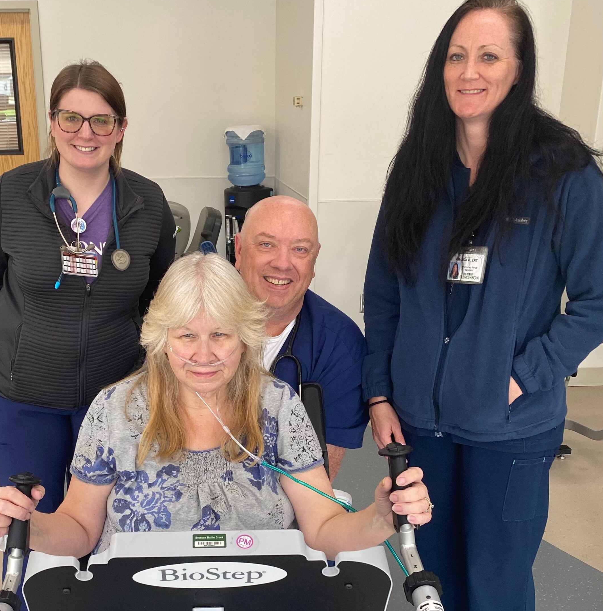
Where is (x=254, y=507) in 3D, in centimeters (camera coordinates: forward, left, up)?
(143, 10, -44)

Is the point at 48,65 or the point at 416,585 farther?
the point at 48,65

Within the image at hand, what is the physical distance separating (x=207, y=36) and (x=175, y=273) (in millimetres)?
4563

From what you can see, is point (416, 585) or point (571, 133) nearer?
point (416, 585)

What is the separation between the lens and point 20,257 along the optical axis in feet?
5.84

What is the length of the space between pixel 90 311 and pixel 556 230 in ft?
3.99

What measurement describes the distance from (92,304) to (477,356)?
3.38 ft

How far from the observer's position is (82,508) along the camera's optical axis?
141cm

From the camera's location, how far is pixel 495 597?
165 centimetres

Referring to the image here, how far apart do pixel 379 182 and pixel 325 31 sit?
0.93 metres

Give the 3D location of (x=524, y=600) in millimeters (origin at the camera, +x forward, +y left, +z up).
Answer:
(1670, -562, -745)

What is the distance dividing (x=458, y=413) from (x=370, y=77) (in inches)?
109

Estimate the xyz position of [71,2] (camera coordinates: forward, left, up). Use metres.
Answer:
(5.18, 1.80, 2.38)

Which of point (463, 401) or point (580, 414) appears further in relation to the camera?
point (580, 414)

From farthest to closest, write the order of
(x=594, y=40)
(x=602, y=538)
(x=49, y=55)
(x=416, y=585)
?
(x=49, y=55) → (x=594, y=40) → (x=602, y=538) → (x=416, y=585)

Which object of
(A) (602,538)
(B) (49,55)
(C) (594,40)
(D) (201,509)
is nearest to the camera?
(D) (201,509)

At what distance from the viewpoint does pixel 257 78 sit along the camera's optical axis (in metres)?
5.59

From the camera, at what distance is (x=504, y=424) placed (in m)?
1.54

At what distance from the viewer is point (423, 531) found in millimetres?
1768

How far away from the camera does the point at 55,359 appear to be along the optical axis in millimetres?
1794

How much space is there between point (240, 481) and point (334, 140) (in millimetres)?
2893

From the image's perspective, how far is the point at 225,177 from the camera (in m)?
5.76

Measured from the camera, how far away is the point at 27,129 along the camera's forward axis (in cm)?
541
